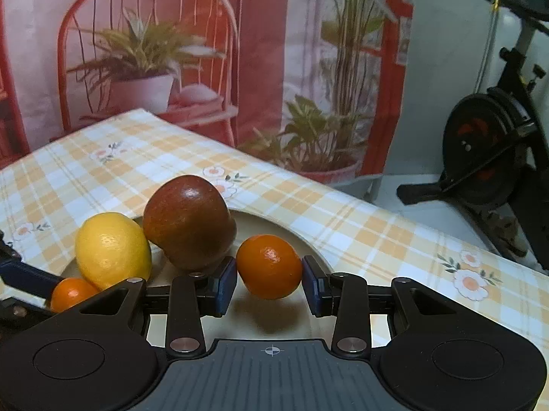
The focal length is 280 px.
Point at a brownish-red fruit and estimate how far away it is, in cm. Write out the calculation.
Location: (188, 220)
Endpoints: (163, 250), (219, 193)
Size in pixels = √((219 − 163)² + (250 − 193)²) = 80 px
Actual size ≈ 5.2 cm
Distance from the camera = focal length × actual size / size in pixels = 280 × 5.2 / 80 = 18.2 cm
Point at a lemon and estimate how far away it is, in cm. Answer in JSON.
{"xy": [111, 246], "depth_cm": 15.0}
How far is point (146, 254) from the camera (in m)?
0.165
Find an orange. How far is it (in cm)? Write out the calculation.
Location: (270, 270)
Endpoints: (253, 236), (285, 296)
Size in pixels = √((285 − 253)² + (296 − 236)²) = 68 px
Actual size ≈ 3.3 cm
Distance from the camera = focal length × actual size / size in pixels = 280 × 3.3 / 68 = 13.6 cm
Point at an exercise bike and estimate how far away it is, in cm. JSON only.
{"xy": [492, 129], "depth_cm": 78.2}
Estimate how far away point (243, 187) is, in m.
0.301
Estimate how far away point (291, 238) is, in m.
0.203
